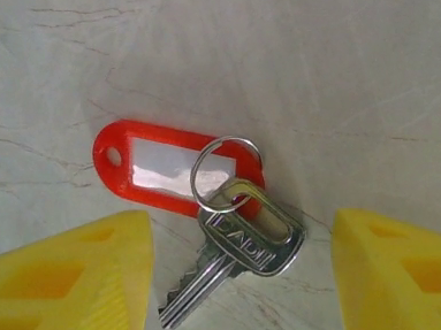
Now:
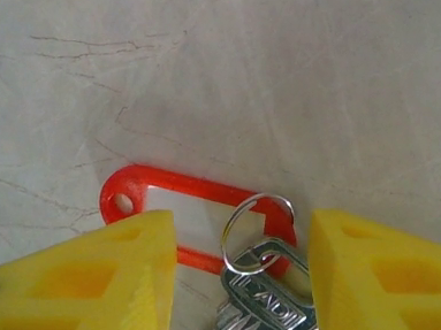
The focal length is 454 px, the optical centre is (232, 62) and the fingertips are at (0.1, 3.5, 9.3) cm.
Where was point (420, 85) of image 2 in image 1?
[369, 31]
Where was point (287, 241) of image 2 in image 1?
[256, 183]
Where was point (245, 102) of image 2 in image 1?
[215, 57]
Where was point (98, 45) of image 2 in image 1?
[88, 13]
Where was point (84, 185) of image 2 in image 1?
[80, 142]
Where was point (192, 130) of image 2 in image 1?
[171, 85]
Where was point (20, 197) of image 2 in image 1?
[27, 156]
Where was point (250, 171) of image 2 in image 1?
[222, 121]
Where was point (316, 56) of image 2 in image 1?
[274, 10]
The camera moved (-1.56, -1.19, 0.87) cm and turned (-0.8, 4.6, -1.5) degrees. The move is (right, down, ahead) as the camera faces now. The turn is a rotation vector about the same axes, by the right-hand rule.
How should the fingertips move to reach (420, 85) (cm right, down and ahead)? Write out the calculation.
Match in image 1: (369, 31)
Lens distortion: small
With the camera's turn undone = (369, 31) rotated by (0.8, -4.6, 1.5) degrees = (331, 28)
Parallax in x = 331 - 420 = -89 px
Pixels from centre = 331 - 232 = 99 px
Depth = (focal length · move right - pixels from centre · move ahead) / parallax = (454 · (-1.56) - 99 · 0.87) / (-89) = (-708.24 - 86.13) / (-89) = -794.37 / (-89) = 8.9 cm
Right of the camera = (x - centre x) · depth / focal length = (420 - 232) · 8.9 / 454 = 3.7 cm
Down from the camera = (y - centre y) · depth / focal length = (85 - 62) · 8.9 / 454 = 0.5 cm
Offset = (right, down, depth) - fingertips = (3.7, 0.5, 8.9) - (0.1, 3.5, 9.3) = (3.6, -3.0, -0.4) cm
If I closed now, would that point be between the fingertips? no
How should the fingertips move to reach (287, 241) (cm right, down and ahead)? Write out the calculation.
Match in image 1: (256, 183)
Lens distortion: small
With the camera's turn undone = (256, 183) rotated by (0.8, -4.6, 1.5) degrees = (216, 176)
Parallax in x = 216 - 287 = -71 px
Pixels from centre = 216 - 232 = -16 px
Depth = (focal length · move right - pixels from centre · move ahead) / parallax = (454 · (-1.56) - (-16) · 0.87) / (-71) = (-708.24 - (-13.92)) / (-71) = -694.32 / (-71) = 9.8 cm
Right of the camera = (x - centre x) · depth / focal length = (287 - 232) · 9.8 / 454 = 1.2 cm
Down from the camera = (y - centre y) · depth / focal length = (241 - 62) · 9.8 / 454 = 3.9 cm
Offset = (right, down, depth) - fingertips = (1.2, 3.9, 9.8) - (0.1, 3.5, 9.3) = (1.1, 0.4, 0.5) cm
If I closed now, would that point be between the fingertips? yes
